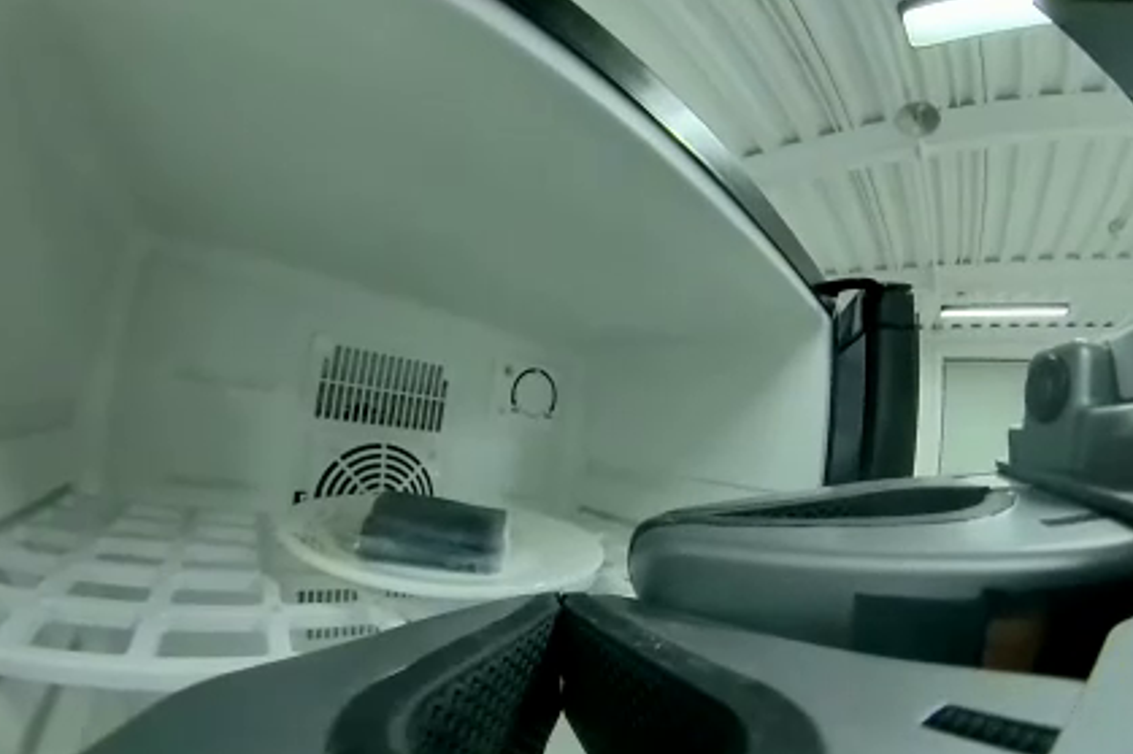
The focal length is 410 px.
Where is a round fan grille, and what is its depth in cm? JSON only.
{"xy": [374, 468], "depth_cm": 26.1}
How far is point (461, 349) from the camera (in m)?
0.298
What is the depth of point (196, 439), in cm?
18.6
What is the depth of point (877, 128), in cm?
225.0
